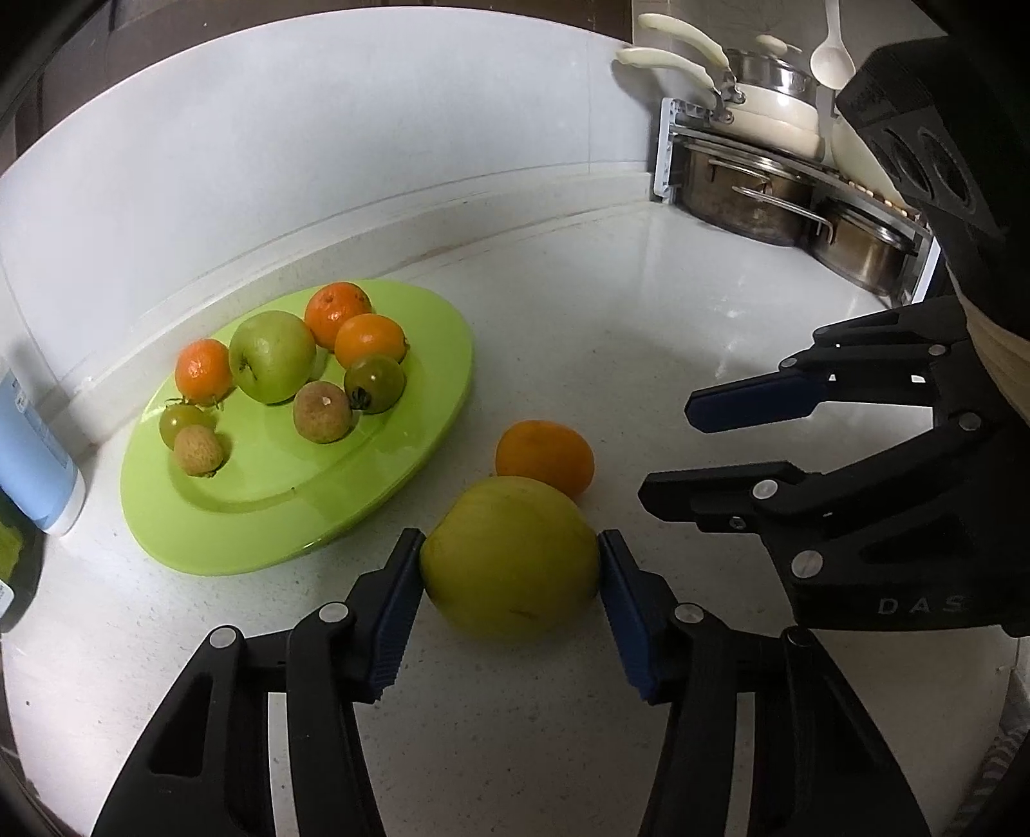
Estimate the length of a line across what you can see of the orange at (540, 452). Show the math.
True size ~ 3.6 cm
Edge pixels: (499, 440), (594, 469)
Size in the image = sqrt((594 - 499)**2 + (469 - 440)**2) = 99 px
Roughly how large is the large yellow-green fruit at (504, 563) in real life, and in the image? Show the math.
True size ~ 4.6 cm
Edge pixels: (438, 608), (580, 513)
Size in the image = sqrt((580 - 438)**2 + (608 - 513)**2) = 171 px
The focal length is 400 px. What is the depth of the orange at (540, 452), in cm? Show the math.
Distance = focal length * true size / size in the image = 400 * 3.6 / 99 = 14.5 cm
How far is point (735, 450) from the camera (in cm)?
16.9
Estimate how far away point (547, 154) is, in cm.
35.6
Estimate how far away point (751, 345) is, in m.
0.230
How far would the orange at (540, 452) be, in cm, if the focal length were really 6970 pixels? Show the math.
Distance = focal length * true size / size in the image = 6970 * 3.6 / 99 = 253.5 cm
